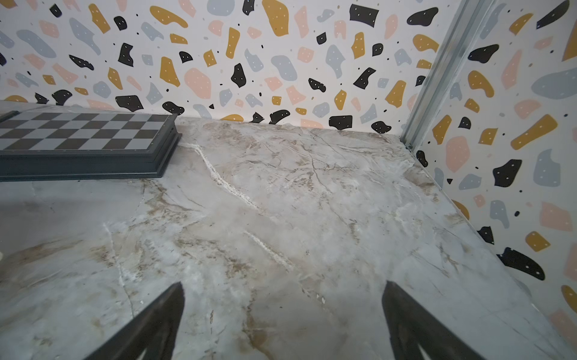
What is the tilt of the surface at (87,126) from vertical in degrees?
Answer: 90
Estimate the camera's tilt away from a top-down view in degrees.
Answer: 51
